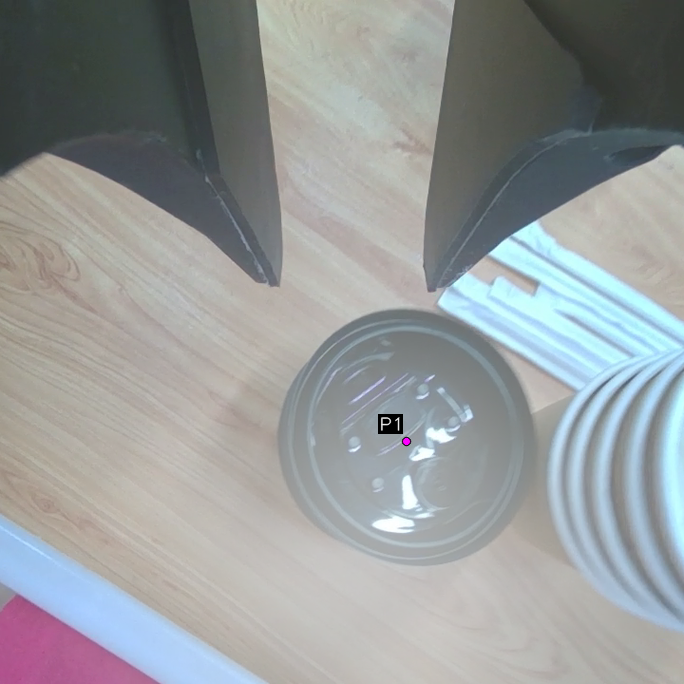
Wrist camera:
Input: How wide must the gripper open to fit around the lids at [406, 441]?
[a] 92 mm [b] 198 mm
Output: a
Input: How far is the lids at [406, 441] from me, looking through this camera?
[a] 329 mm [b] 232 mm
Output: b
